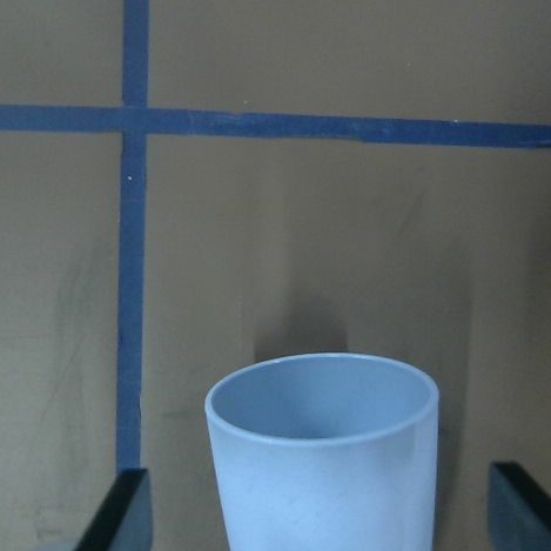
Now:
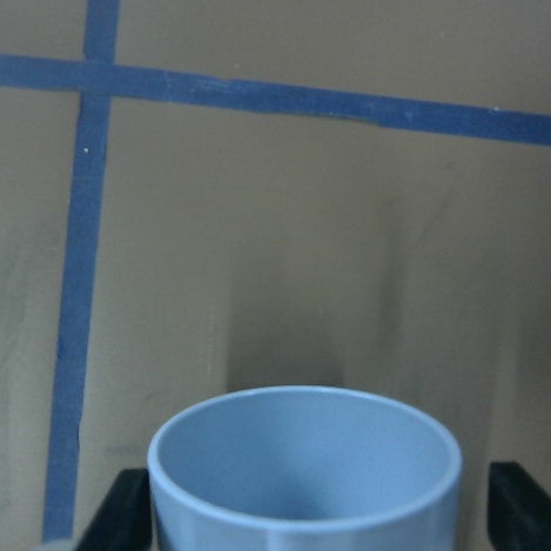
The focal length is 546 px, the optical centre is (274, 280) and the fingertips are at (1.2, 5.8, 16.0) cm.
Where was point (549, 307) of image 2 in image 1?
[509, 278]
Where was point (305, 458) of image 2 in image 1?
[320, 408]
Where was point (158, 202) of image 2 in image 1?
[190, 216]
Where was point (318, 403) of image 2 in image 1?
[328, 365]
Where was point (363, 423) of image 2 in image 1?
[365, 378]
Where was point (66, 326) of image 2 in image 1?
[123, 319]
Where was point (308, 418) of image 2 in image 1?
[321, 378]
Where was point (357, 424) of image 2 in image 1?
[360, 380]
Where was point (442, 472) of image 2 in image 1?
[423, 404]
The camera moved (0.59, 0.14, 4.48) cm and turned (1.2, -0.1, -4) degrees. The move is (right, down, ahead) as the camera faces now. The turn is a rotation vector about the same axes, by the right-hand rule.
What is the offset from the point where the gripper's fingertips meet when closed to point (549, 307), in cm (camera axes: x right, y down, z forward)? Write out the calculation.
Match in image 1: (509, 278)
Lens distortion: small
With the camera's turn undone = (509, 278) rotated by (-1.2, 0.1, 4) degrees = (509, 306)
Shift in x = 509 - 549 = -40 px
Pixels from centre = 509 - 274 = 235 px
Depth = (focal length * move right - pixels from centre * move ahead) / shift = (546 * 0.59 - 235 * 4.48) / (-40) = (322.14 - 1052.8) / (-40) = -730.66 / (-40) = 18.3 cm
Right of the camera = (x - centre x) * depth / focal length = (549 - 274) * 18.3 / 546 = 9.2 cm
Down from the camera = (y - centre y) * depth / focal length = (307 - 280) * 18.3 / 546 = 0.9 cm
Offset = (right, down, depth) - fingertips = (9.2, 0.9, 18.3) - (1.2, 5.8, 16.0) = (8.0, -4.9, 2.3) cm
Between the fingers? no
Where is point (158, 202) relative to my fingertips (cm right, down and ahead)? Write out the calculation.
Match in image 1: (190, 216)
Lens distortion: small
With the camera's turn undone = (190, 216) rotated by (-1.2, 0.1, 4) degrees = (195, 222)
Shift in x = 195 - 158 = 37 px
Pixels from centre = 195 - 274 = -79 px
Depth = (focal length * move right - pixels from centre * move ahead) / shift = (546 * 0.59 - (-79) * 4.48) / 37 = (322.14 - (-353.92)) / 37 = 676.06 / 37 = 18.3 cm
Right of the camera = (x - centre x) * depth / focal length = (158 - 274) * 18.3 / 546 = -3.9 cm
Down from the camera = (y - centre y) * depth / focal length = (202 - 280) * 18.3 / 546 = -2.6 cm
Offset = (right, down, depth) - fingertips = (-3.9, -2.6, 18.3) - (1.2, 5.8, 16.0) = (-5.1, -8.4, 2.3) cm
Between the fingers? no
